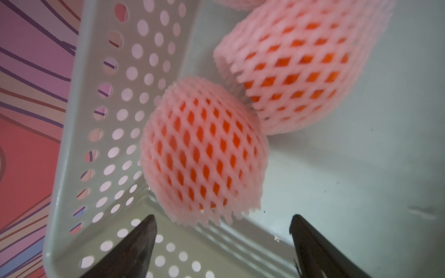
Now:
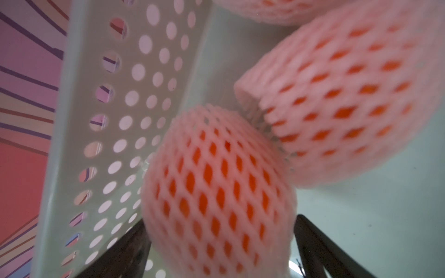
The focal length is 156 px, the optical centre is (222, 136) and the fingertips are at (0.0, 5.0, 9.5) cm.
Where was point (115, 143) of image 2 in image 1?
[118, 111]
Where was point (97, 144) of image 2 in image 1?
[104, 109]
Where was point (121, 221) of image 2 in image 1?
[123, 188]
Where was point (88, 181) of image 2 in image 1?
[96, 142]
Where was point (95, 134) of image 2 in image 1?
[103, 100]
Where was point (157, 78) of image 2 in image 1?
[153, 59]
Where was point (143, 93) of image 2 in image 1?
[141, 70]
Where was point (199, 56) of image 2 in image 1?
[190, 43]
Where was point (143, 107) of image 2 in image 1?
[141, 83]
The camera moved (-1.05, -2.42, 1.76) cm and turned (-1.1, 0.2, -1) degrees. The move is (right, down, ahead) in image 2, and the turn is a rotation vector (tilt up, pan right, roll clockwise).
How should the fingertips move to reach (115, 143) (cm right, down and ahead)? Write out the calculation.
In image 1: (118, 111)
Lens distortion: small
With the camera's turn undone = (118, 111) rotated by (1.1, -0.2, 1) degrees = (117, 106)
Disparity in y = 106 − 143 = -37 px
Pixels from centre = 106 − 136 = -30 px
Depth = (focal length × move down − pixels from centre × move ahead) / disparity = (156 × (-2.42) − (-30) × 1.76) / (-37) = (-377.52 − (-52.8)) / (-37) = -324.72 / (-37) = 8.8 cm
Right of the camera = (x − centre x) × depth / focal length = (115 − 222) × 8.8 / 156 = -6.0 cm
Down from the camera = (y − centre y) × depth / focal length = (143 − 136) × 8.8 / 156 = 0.4 cm
From the fingertips = (right, down, depth) − fingertips = (-6.0, 0.4, 8.8) − (0.0, 5.0, 9.5) = (-6.0, -4.6, -0.7) cm
Would the fingertips close on that exact spot? no
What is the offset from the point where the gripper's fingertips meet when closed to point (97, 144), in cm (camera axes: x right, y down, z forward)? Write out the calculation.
In image 1: (104, 109)
Lens distortion: small
With the camera's turn undone = (104, 109) rotated by (1.1, -0.2, 1) degrees = (103, 104)
Disparity in y = 104 − 144 = -40 px
Pixels from centre = 104 − 136 = -32 px
Depth = (focal length × move down − pixels from centre × move ahead) / disparity = (156 × (-2.42) − (-32) × 1.76) / (-40) = (-377.52 − (-56.32)) / (-40) = -321.2 / (-40) = 8.0 cm
Right of the camera = (x − centre x) × depth / focal length = (97 − 222) × 8.0 / 156 = -6.4 cm
Down from the camera = (y − centre y) × depth / focal length = (144 − 136) × 8.0 / 156 = 0.4 cm
From the fingertips = (right, down, depth) − fingertips = (-6.4, 0.4, 8.0) − (0.0, 5.0, 9.5) = (-6.4, -4.6, -1.5) cm
Would the fingertips close on that exact spot? no
